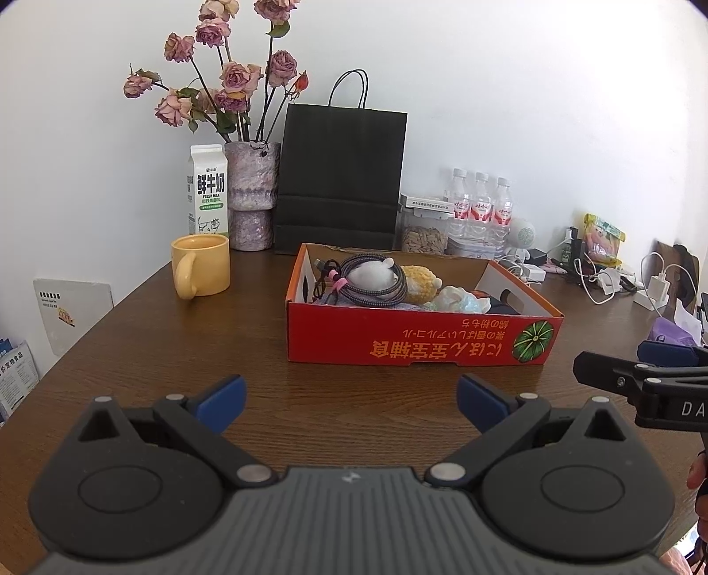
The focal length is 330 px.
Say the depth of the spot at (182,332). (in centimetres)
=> 37.2 centimetres
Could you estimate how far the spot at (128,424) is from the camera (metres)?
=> 0.068 metres
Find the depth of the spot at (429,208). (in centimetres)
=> 62.0 centimetres
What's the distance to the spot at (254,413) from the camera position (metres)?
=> 0.268 metres
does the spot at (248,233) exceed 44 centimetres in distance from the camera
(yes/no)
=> yes
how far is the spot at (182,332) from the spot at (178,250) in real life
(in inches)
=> 5.4 inches
